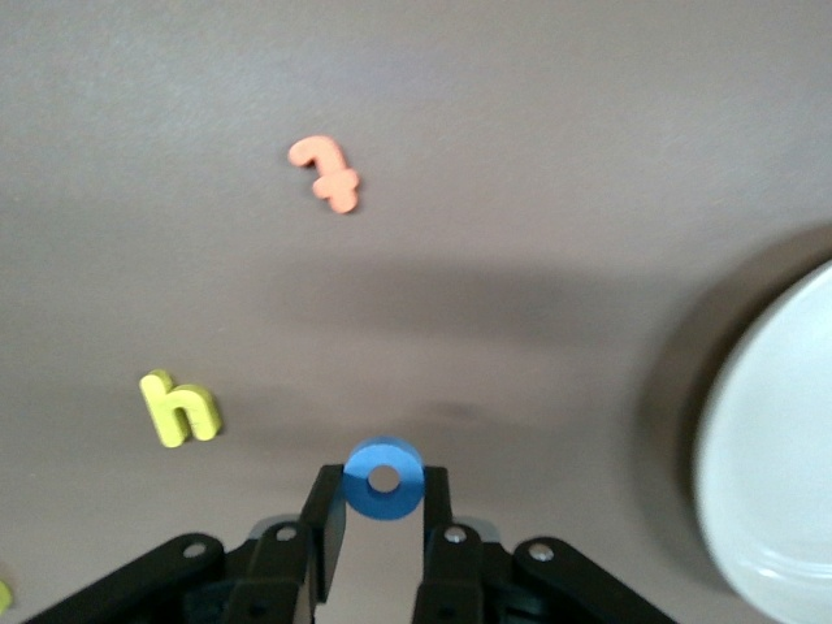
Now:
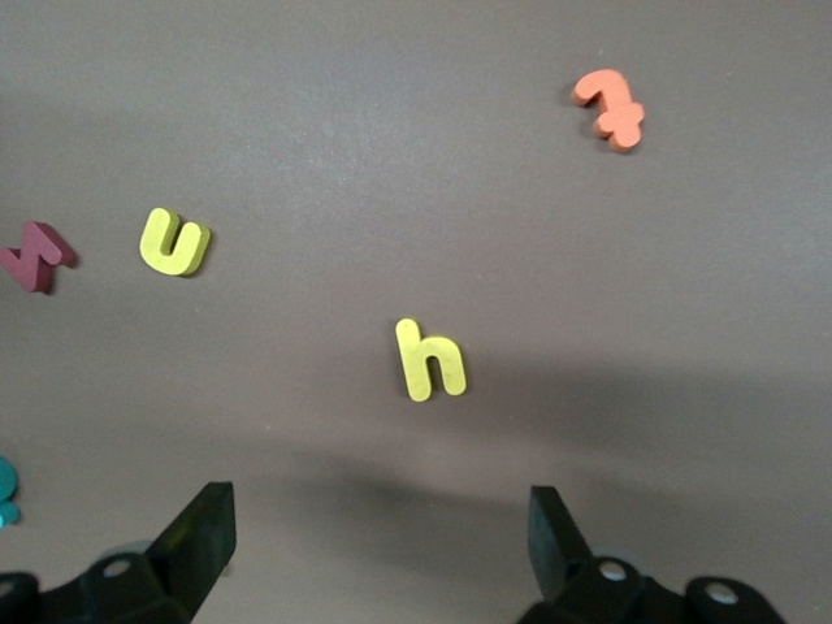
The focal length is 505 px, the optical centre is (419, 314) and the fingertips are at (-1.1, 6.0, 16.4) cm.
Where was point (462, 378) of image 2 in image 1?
[210, 425]
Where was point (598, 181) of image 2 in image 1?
[321, 240]
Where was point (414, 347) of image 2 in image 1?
[160, 401]
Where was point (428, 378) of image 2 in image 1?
[179, 427]
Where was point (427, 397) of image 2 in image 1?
[180, 443]
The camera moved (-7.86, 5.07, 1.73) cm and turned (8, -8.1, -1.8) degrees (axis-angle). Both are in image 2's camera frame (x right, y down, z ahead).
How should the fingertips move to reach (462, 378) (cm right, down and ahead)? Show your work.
Same point in image 1: (210, 425)
Lens distortion: small
Without the rotation = (210, 425) rotated by (-8, 8.1, 1.8) degrees = (279, 489)
Shift in x = 279 − 462 = -183 px
Pixels from centre = 279 − 419 = -140 px
Depth = (focal length × move right − pixels from centre × move ahead) ÷ shift = (505 × (-7.86) − (-140) × 1.73) ÷ (-183) = (-3969.3 − (-242.2)) ÷ (-183) = -3727.1 ÷ (-183) = 20.4 cm
Right of the camera = (x − centre x) × depth ÷ focal length = (462 − 419) × 20.4 ÷ 505 = 1.7 cm
Down from the camera = (y − centre y) × depth ÷ focal length = (378 − 314) × 20.4 ÷ 505 = 2.6 cm
Offset = (right, down, depth) − fingertips = (1.7, 2.6, 20.4) − (-1.1, 6.0, 16.4) = (2.8, -3.4, 4.0) cm
Between the fingers? no
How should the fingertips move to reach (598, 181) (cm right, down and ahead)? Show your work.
Same point in image 1: (321, 240)
Lens distortion: small
Without the rotation = (321, 240) rotated by (-8, 8.1, 1.8) degrees = (396, 310)
Shift in x = 396 − 598 = -202 px
Pixels from centre = 396 − 419 = -23 px
Depth = (focal length × move right − pixels from centre × move ahead) ÷ shift = (505 × (-7.86) − (-23) × 1.73) ÷ (-202) = (-3969.3 − (-39.79)) ÷ (-202) = -3929.51 ÷ (-202) = 19.5 cm
Right of the camera = (x − centre x) × depth ÷ focal length = (598 − 419) × 19.5 ÷ 505 = 6.9 cm
Down from the camera = (y − centre y) × depth ÷ focal length = (181 − 314) × 19.5 ÷ 505 = -5.1 cm
Offset = (right, down, depth) − fingertips = (6.9, -5.1, 19.5) − (-1.1, 6.0, 16.4) = (8.0, -11.1, 3.1) cm
Between the fingers? no
